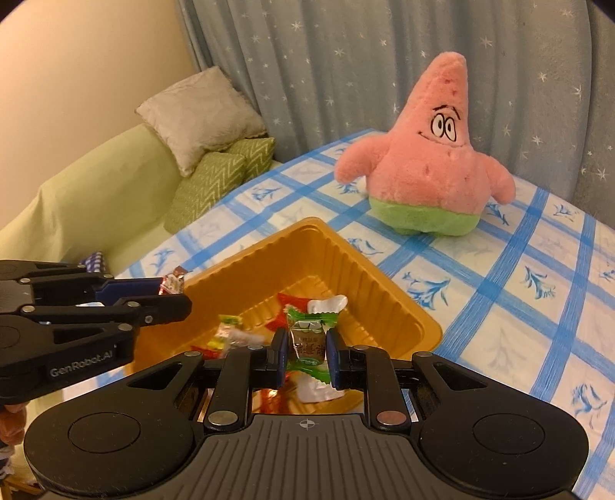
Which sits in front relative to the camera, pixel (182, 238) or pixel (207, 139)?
pixel (182, 238)
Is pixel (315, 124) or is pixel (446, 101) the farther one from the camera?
pixel (315, 124)
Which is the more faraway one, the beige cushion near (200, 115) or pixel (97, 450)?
beige cushion near (200, 115)
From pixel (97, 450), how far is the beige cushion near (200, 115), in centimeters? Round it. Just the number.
121
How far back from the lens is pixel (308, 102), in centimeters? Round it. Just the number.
84
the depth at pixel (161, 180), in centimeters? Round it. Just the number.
108
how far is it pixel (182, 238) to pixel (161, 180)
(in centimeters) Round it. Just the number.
78
